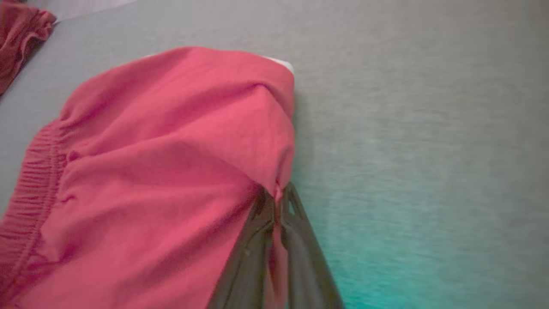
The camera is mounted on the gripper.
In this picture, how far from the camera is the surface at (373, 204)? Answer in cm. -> It's 10.9 centimetres away.
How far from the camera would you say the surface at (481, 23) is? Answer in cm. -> Roughly 13.1 centimetres.
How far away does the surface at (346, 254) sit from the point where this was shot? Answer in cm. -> The camera is 10.5 centimetres from the surface at (346, 254).
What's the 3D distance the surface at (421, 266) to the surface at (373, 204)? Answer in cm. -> My estimate is 3.5 centimetres.
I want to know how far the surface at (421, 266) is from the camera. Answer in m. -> Roughly 0.096 metres.
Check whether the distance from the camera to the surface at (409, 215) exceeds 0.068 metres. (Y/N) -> Y.
